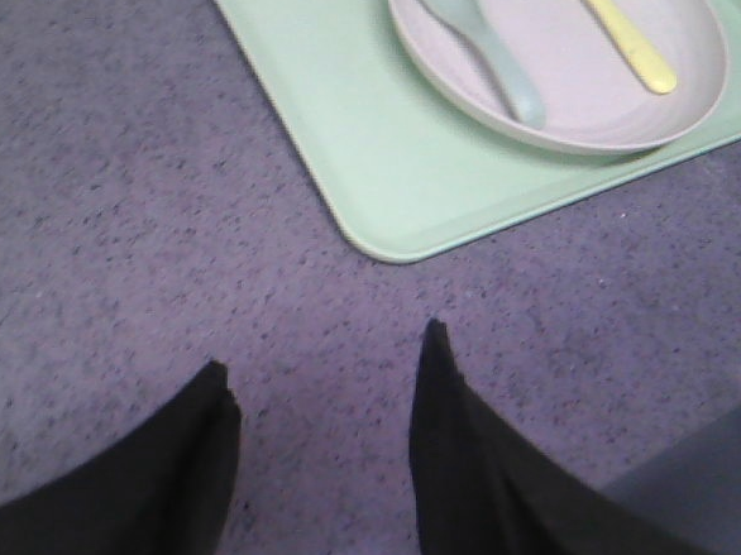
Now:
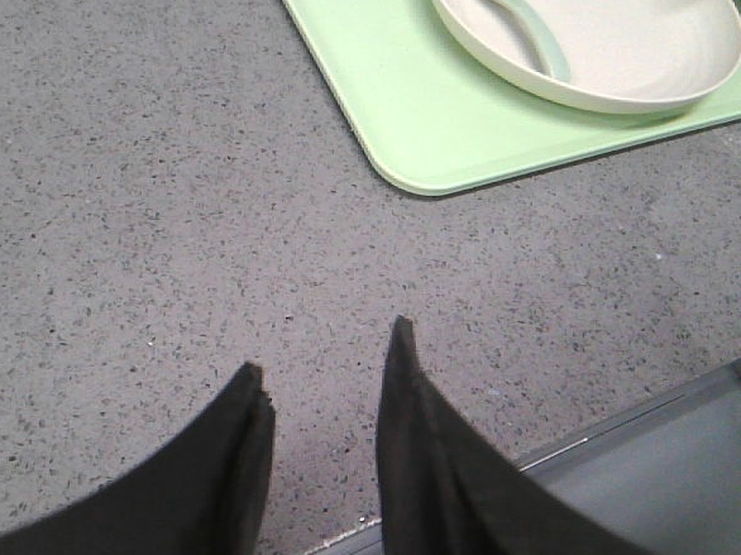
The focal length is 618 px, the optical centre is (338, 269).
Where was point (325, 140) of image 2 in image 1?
[291, 201]
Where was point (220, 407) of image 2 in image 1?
on the gripper
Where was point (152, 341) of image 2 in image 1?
hidden
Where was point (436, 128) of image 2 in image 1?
[408, 179]
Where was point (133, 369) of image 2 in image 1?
hidden
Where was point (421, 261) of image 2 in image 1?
[397, 335]
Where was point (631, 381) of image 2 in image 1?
[612, 455]
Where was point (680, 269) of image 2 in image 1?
[661, 324]
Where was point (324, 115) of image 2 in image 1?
[288, 171]
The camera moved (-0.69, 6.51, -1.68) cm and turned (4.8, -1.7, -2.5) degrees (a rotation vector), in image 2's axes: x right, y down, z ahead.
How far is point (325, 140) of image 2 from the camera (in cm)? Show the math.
In image 1: (291, 201)
Lens distortion: small
Without the rotation = (291, 201) rotated by (-4.8, 1.7, 2.5) degrees = (311, 252)
Shift in y = 252 - 140 = 112 px
Pixels from centre = 252 - 269 = -17 px
Depth = (focal length * move down - pixels from centre * move ahead) / shift = (618 * 6.51 - (-17) * (-1.68)) / 112 = (4023.18 - 28.56) / 112 = 3994.62 / 112 = 35.7 cm
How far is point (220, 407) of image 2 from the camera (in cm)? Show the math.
In image 1: it moves with the camera, so can't triangulate
Depth by eye ~ 9.7 cm
